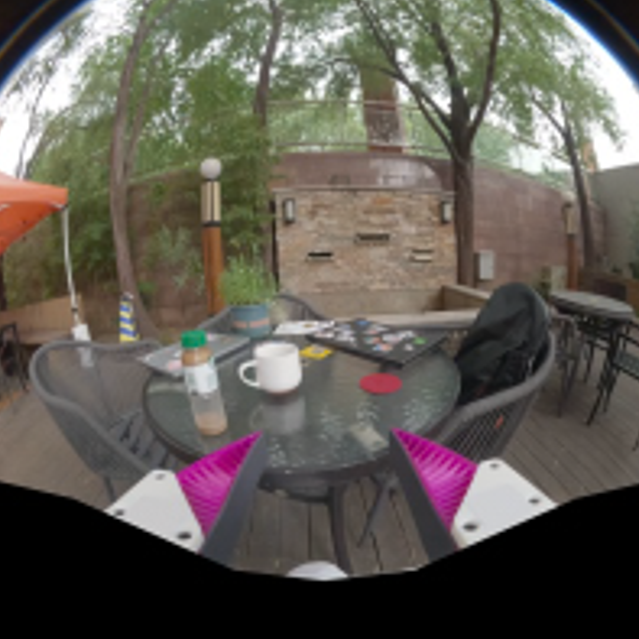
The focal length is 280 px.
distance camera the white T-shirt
There isn't a white T-shirt in this view.
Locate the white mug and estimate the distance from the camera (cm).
(274, 368), 53.6 centimeters
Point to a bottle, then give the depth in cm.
(202, 387), 39.6 centimeters
